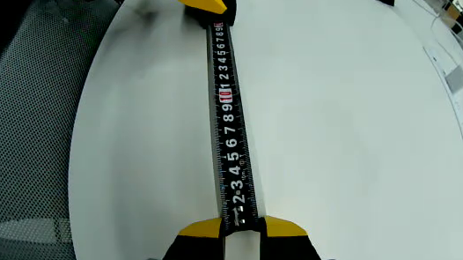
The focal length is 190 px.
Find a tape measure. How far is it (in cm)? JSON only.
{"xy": [230, 147], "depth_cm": 12.5}
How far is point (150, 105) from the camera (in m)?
0.159
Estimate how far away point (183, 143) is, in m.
0.146
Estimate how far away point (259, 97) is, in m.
0.161
